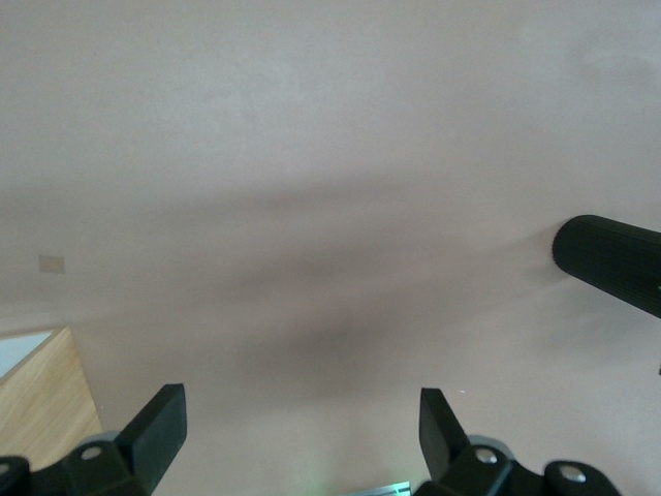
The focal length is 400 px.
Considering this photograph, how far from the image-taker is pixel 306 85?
1.596 ft

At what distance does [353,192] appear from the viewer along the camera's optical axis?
1.742 ft

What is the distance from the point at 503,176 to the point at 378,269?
0.217 meters

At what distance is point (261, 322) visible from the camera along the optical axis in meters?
0.564

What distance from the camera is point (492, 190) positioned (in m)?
0.558

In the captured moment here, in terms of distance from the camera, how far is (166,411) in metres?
0.135

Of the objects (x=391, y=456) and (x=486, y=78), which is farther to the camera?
(x=391, y=456)

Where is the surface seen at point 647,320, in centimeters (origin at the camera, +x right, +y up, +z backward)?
(52.2, -11.9, -65.9)

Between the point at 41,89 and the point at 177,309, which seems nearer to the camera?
the point at 41,89

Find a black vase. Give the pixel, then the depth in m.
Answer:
(609, 264), 0.489 m

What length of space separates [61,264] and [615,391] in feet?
2.922

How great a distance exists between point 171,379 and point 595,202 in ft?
2.195

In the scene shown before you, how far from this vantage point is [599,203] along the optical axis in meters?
0.586

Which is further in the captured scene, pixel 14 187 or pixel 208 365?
pixel 208 365

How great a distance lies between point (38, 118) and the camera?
456 mm

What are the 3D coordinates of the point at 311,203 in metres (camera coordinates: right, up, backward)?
(-0.029, 0.061, -0.527)

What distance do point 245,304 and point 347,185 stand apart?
0.703 ft

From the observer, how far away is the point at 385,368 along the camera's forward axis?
0.615m
